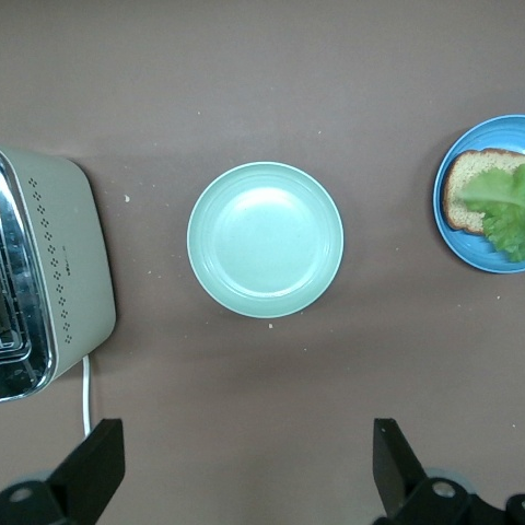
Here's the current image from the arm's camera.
the toaster located at (12, 218) camera distance - 375 mm.
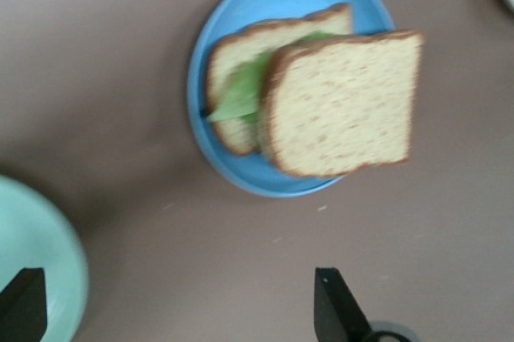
the bread located at (336, 111) camera distance - 357 mm.
